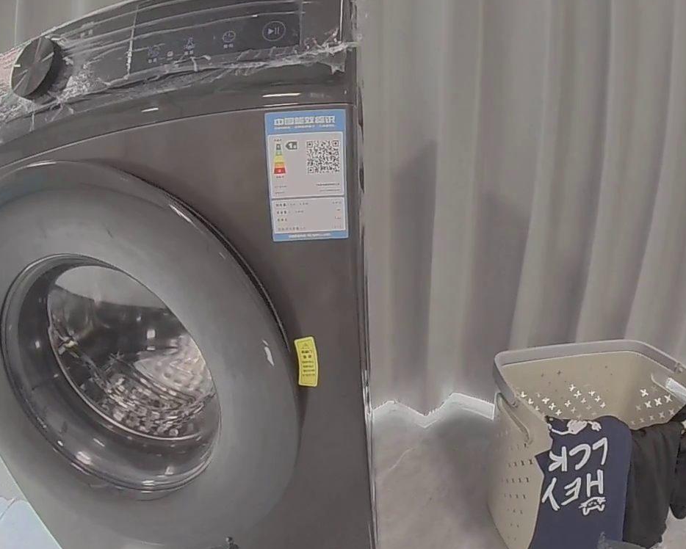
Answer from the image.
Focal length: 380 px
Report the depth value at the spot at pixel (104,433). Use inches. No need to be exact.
20
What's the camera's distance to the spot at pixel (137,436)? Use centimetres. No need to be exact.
51
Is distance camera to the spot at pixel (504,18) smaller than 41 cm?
No
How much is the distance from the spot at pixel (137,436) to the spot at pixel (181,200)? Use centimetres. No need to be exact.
37
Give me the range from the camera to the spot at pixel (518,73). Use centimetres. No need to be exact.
80
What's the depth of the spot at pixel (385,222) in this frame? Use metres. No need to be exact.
0.96
